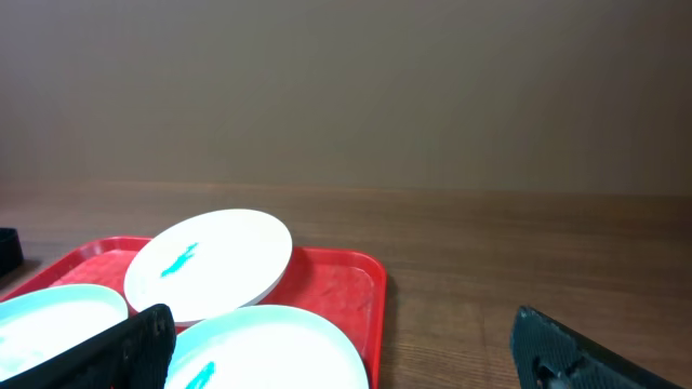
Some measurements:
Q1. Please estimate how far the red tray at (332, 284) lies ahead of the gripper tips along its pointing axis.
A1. 23.1cm or so.

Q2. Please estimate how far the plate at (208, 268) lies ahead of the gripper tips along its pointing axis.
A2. 25.9cm or so.

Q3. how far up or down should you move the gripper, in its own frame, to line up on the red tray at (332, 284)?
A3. It's 17.5cm down in the gripper's frame.

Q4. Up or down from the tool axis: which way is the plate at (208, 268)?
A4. Move the gripper down.

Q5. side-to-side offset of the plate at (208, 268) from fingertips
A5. Close to 15.8cm to the left.

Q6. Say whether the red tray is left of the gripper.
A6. Yes

